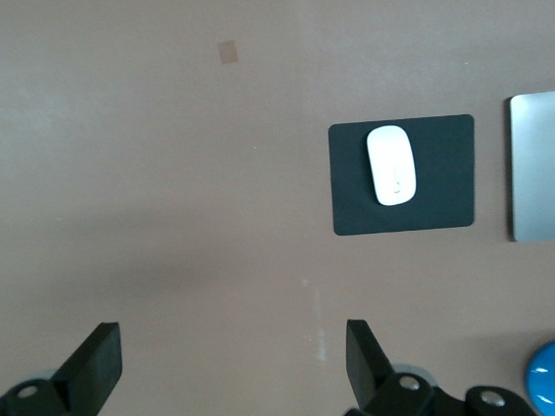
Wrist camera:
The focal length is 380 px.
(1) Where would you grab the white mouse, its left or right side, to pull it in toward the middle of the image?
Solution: Left.
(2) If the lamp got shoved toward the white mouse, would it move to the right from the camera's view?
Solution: No.
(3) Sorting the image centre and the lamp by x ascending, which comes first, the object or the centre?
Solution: The centre.
